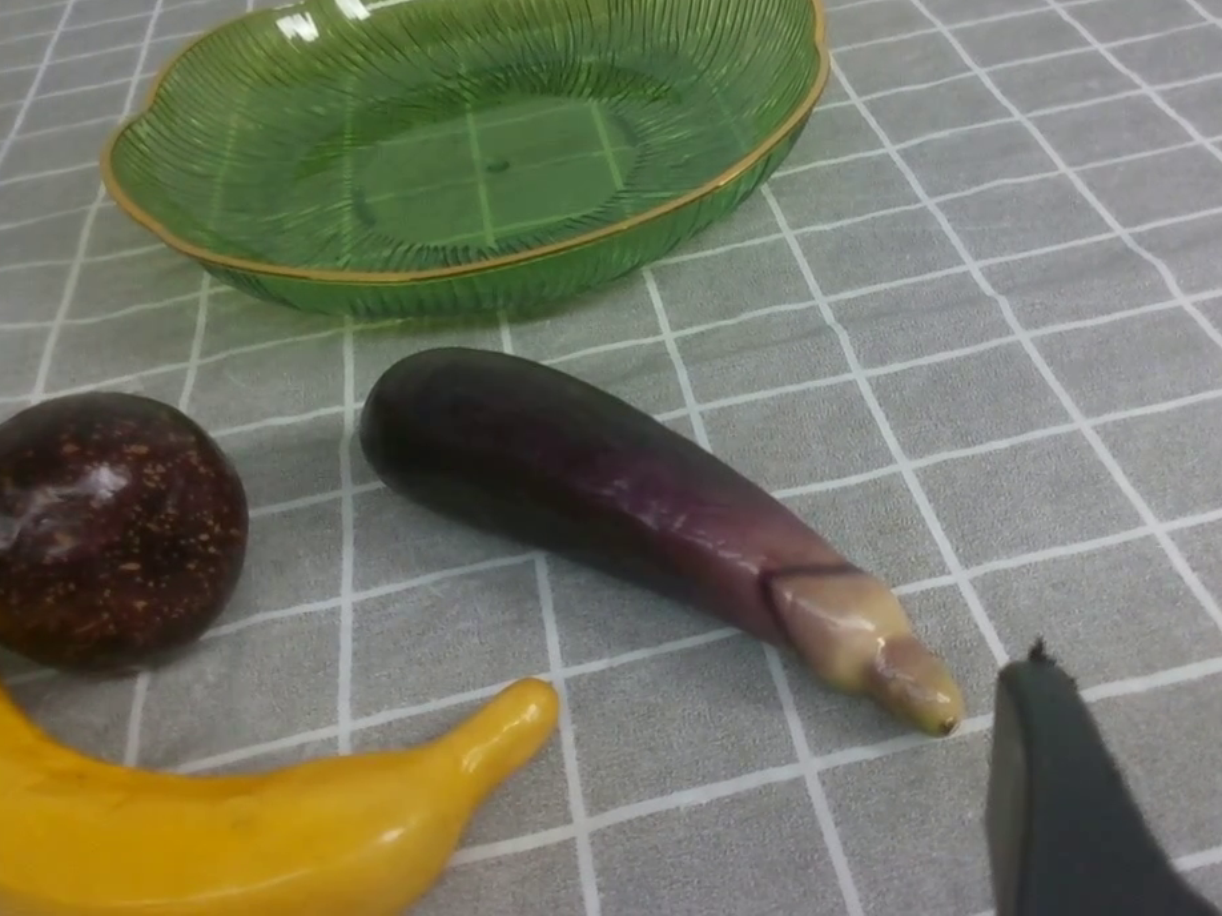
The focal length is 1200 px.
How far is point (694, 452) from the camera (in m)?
0.279
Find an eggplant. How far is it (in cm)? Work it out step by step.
Location: (499, 441)
Endpoints: (650, 589), (711, 455)
Size in pixels = sqrt((711 - 650)^2 + (589 - 455)^2) = 147 px
Actual size ≈ 3.3 cm
Depth = focal length * actual size / size in pixels = 1200 * 3.3 / 147 = 26.9 cm
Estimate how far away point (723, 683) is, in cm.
26.5
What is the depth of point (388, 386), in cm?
30.6
